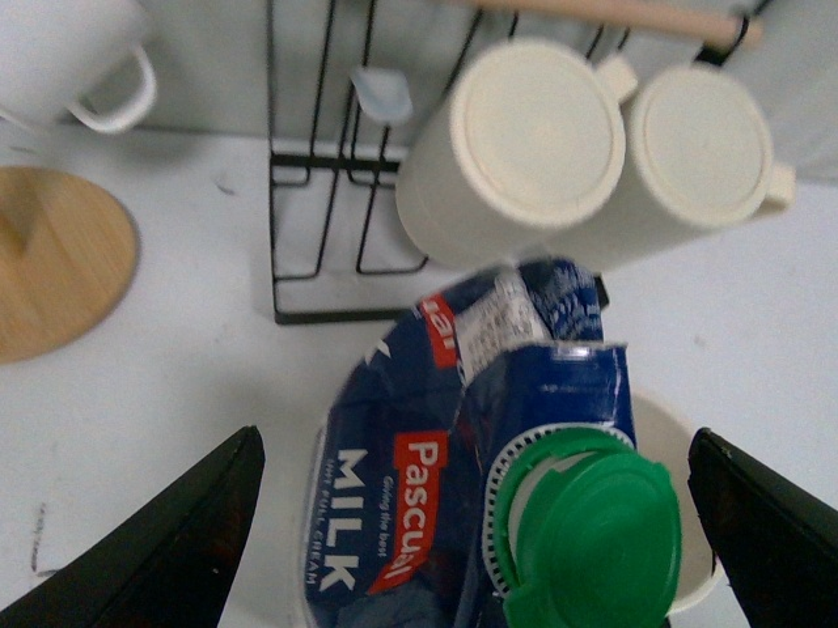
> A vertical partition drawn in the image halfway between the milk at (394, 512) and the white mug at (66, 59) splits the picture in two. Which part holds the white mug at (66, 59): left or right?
Left
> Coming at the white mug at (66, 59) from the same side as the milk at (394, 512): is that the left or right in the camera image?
Right
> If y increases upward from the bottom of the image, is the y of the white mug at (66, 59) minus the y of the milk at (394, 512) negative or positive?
Positive
